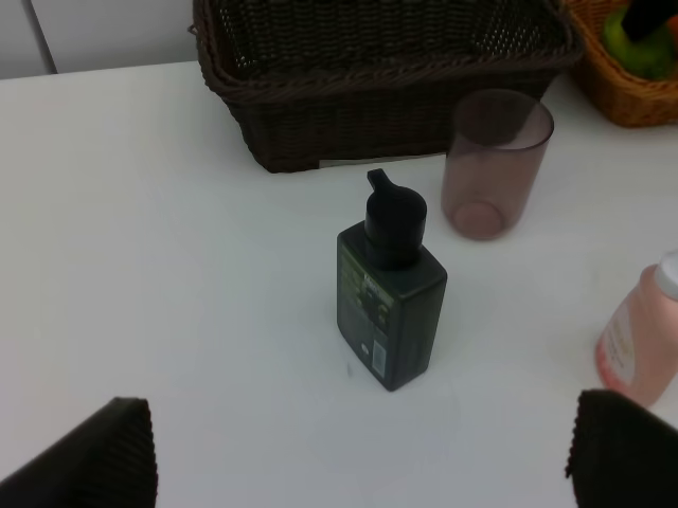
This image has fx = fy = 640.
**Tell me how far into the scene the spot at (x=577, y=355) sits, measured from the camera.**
About 17.0 inches

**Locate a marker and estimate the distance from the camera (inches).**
Marker not found

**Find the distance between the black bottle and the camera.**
About 13.3 inches

